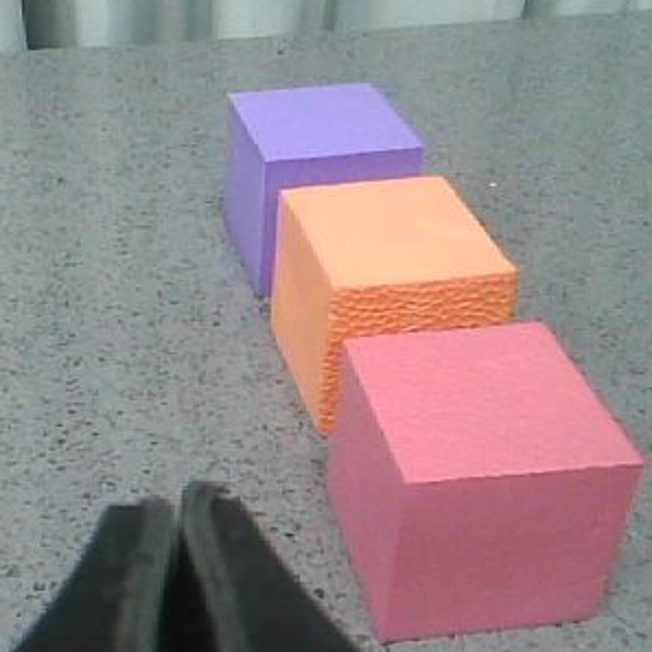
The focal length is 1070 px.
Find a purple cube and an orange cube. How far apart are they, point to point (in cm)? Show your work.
Purple cube: pixel (338, 132), depth: about 40.7 cm
Orange cube: pixel (381, 257), depth: about 33.5 cm
Gap across the image: about 5.2 cm
Depth gap = 40.7 - 33.5 = 7.2 cm
Straight-line distance = sqrt(gap across the image^2 + depth gap^2) = sqrt(5.2^2 + 7.2^2) = 8.9 cm
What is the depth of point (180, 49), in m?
0.632
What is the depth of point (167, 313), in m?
0.413
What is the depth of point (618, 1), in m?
0.684
